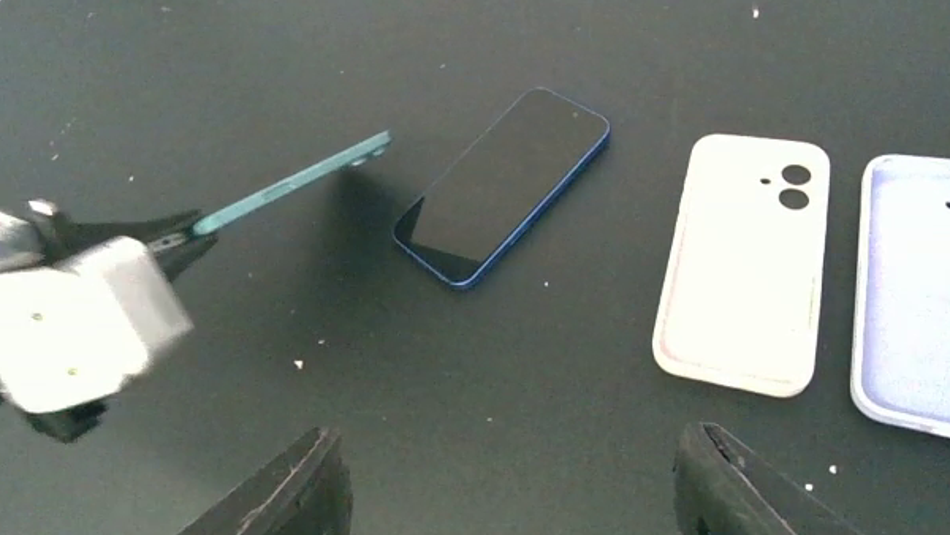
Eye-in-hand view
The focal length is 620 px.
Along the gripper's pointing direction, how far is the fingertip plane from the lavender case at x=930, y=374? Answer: approximately 16 cm
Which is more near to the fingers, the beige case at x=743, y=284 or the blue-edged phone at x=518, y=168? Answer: the beige case
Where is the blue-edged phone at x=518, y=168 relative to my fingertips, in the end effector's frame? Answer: right by 1 cm, down by 6 cm, forward by 31 cm
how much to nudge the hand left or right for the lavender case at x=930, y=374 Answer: right by 20 cm
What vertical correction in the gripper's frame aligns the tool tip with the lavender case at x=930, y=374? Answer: down by 11 cm
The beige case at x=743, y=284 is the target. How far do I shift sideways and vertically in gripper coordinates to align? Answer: right by 12 cm, down by 9 cm
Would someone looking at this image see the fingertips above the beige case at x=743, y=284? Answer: no
